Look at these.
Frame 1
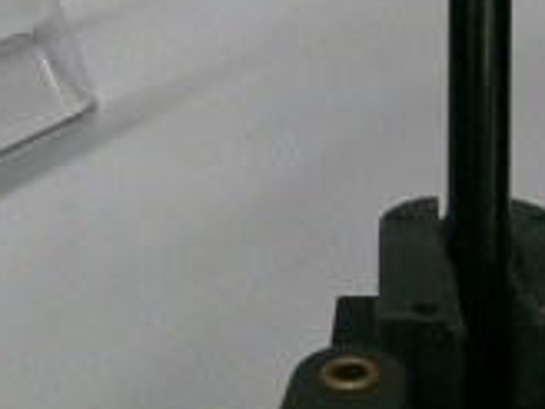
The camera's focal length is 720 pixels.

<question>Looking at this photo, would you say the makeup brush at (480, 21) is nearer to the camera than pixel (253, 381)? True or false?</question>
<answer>True.</answer>
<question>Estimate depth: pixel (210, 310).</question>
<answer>Roughly 195 millimetres.</answer>
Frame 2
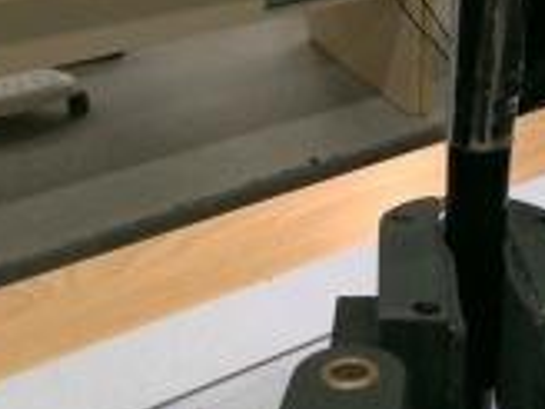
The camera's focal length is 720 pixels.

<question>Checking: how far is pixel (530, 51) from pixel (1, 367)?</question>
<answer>Close to 1364 millimetres.</answer>
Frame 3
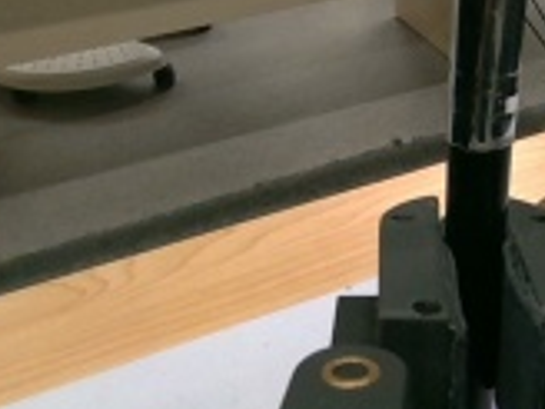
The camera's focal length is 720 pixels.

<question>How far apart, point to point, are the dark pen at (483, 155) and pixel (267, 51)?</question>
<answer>1963 millimetres or so.</answer>
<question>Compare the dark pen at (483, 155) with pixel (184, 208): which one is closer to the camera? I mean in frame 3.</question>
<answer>The dark pen at (483, 155) is the nearer one.</answer>
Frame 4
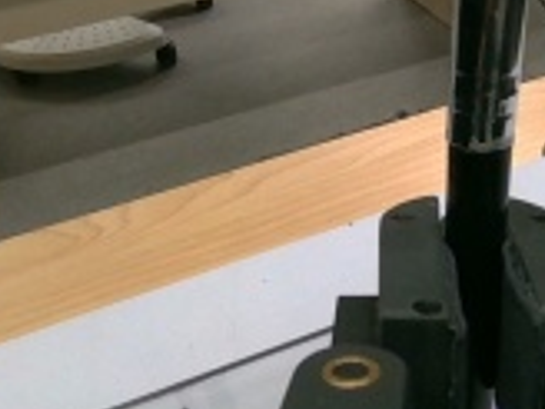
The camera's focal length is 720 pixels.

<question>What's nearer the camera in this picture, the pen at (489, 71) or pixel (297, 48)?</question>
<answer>It looks like the pen at (489, 71) is nearer.</answer>
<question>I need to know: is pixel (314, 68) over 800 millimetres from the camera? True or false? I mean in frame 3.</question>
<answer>True.</answer>
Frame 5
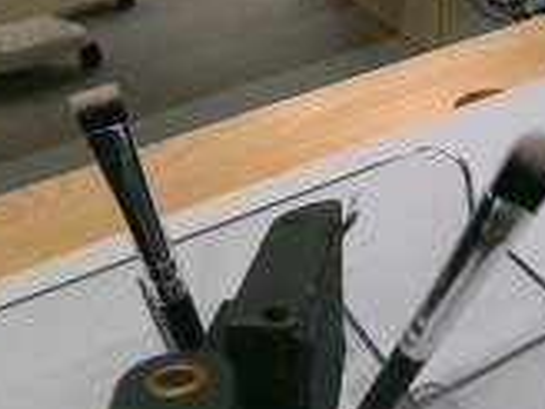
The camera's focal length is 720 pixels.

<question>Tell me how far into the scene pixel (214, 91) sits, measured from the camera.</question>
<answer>Roughly 1706 millimetres.</answer>
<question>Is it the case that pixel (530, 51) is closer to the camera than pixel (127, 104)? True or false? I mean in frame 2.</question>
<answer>True.</answer>
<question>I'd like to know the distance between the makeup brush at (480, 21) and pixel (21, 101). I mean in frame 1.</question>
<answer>The distance is about 189 millimetres.</answer>
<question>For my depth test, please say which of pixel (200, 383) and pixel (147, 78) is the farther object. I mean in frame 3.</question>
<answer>It would be pixel (147, 78).</answer>
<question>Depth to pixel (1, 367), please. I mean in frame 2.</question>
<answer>It's about 399 millimetres away.</answer>
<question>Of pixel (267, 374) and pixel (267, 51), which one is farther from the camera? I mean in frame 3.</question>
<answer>Probably pixel (267, 51).</answer>
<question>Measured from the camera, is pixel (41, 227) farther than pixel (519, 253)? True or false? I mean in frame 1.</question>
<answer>True.</answer>
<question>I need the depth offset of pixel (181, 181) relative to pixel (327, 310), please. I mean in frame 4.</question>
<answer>It's 1185 millimetres deeper.</answer>
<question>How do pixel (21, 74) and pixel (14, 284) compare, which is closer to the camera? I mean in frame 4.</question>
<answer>That would be pixel (14, 284).</answer>
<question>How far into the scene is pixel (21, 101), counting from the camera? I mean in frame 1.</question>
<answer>235 millimetres from the camera.</answer>
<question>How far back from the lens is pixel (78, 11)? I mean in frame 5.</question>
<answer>Pixel (78, 11) sits about 2089 millimetres away.</answer>
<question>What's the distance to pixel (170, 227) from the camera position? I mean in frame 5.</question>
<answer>That's 342 millimetres.</answer>
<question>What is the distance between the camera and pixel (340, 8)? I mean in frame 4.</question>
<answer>2030 millimetres, roughly.</answer>
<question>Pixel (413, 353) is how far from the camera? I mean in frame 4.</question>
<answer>77 millimetres, roughly.</answer>
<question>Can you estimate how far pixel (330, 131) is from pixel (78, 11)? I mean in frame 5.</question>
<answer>Straight line: 1817 millimetres.</answer>
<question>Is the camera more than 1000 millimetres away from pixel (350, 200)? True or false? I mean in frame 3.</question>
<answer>False.</answer>
